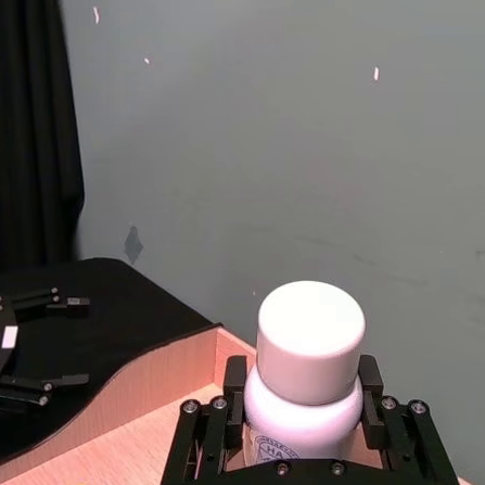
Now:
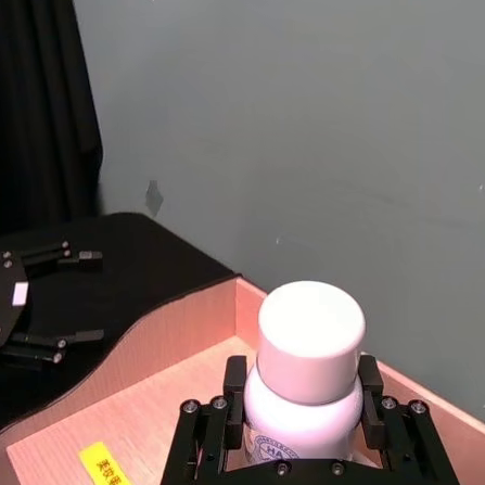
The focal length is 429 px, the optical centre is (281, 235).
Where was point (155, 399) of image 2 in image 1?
[136, 444]
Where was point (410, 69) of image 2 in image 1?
[379, 145]
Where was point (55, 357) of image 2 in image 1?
[41, 400]
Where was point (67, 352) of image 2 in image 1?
[52, 395]
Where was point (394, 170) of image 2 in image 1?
[364, 232]
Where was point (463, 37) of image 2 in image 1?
[424, 121]
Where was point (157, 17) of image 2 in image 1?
[150, 80]
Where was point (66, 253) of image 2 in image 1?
[55, 298]
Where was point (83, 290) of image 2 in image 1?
[58, 335]
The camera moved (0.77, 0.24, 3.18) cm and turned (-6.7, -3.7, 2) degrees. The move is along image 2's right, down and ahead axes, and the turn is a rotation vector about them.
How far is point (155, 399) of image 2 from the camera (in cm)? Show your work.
In image 1: (136, 444)
Lens distortion: small
With the camera's turn undone = (136, 444) rotated by (6.7, 3.7, -2) degrees = (178, 386)
Parallax in x = 178 - 155 = 23 px
Pixels from centre = 178 - 281 = -103 px
Depth = (focal length * move right - pixels from centre * move ahead) / parallax = (429 * 0.77 - (-103) * 3.18) / 23 = (330.33 - (-327.54)) / 23 = 657.87 / 23 = 28.6 cm
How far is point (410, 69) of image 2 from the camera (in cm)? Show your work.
In image 1: (379, 145)
Lens distortion: small
With the camera's turn undone = (379, 145) rotated by (6.7, 3.7, -2) degrees = (408, 85)
Parallax in y = 85 - 69 = 16 px
Pixels from centre = 85 - 235 = -150 px
Depth = (focal length * move down - pixels from centre * move ahead) / parallax = (429 * 0.24 - (-150) * 3.18) / 16 = (102.96 - (-477)) / 16 = 579.96 / 16 = 36.2 cm
